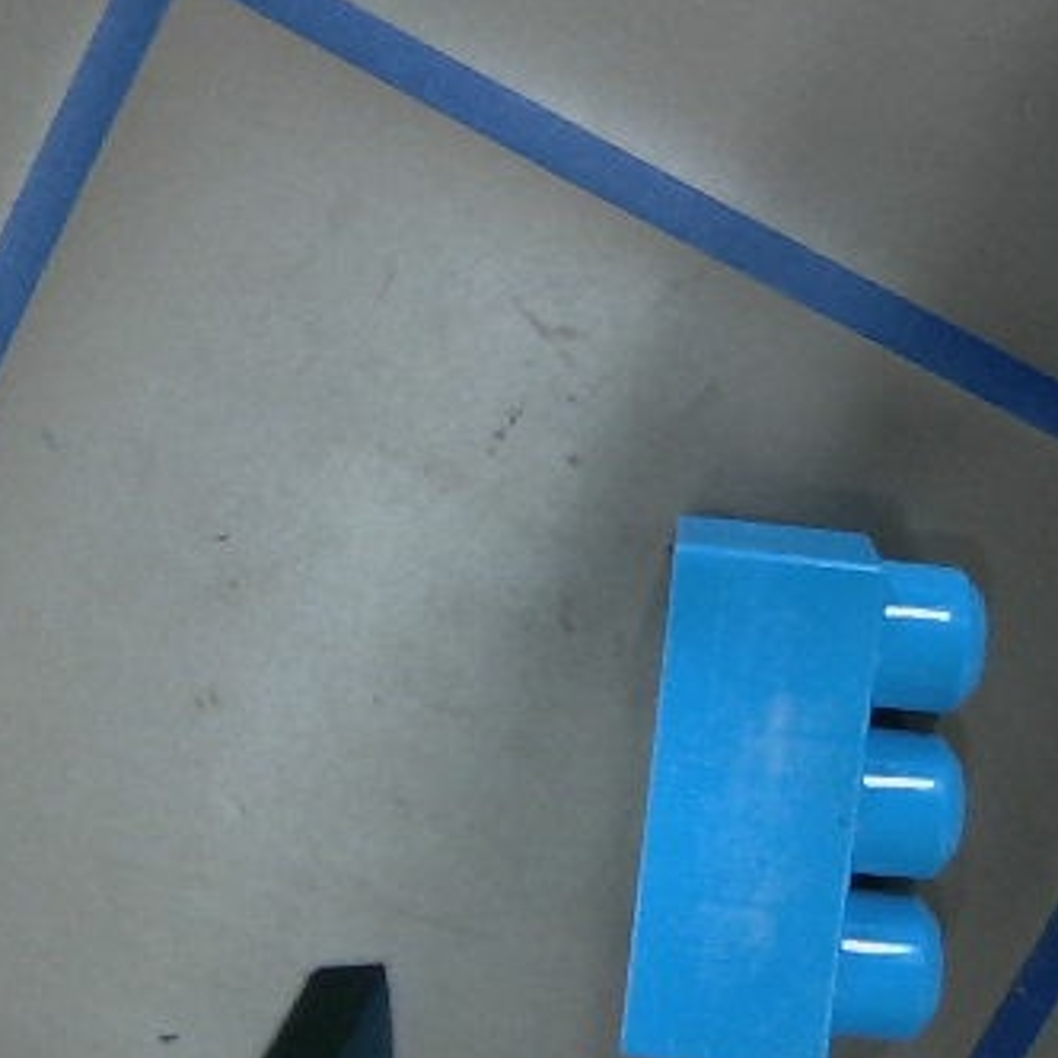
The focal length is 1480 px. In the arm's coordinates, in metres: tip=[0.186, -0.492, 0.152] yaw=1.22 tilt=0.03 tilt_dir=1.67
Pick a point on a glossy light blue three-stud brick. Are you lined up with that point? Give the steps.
Glossy light blue three-stud brick: pixel (782, 804)
Going straight down, the gripper lands at: (797, 727)
Gap right in the picture ≈ -0.003 m
Gap up in the picture ≈ -0.014 m
Picture right, in the arm's axes = (cos(yaw), sin(yaw)) = (cos(1.22), sin(1.22)) = (0.344, 0.939)
Picture up, in the arm's axes = (-sin(yaw), cos(yaw)) = (-0.939, 0.344)
Move = gap right * picture right + gap up * picture up = -0.003 * (0.344, 0.939) + (-0.014) * (-0.939, 0.344) = (0.012, -0.008) m
Goal = tip + move = (0.186, -0.492) + (0.012, -0.008) = (0.198, -0.500) m
Length of the move = sqrt(0.012^2 + (-0.008)^2) = 0.014 m
Lined up (within 0.02 m)? 0.014 < 0.02, so yes
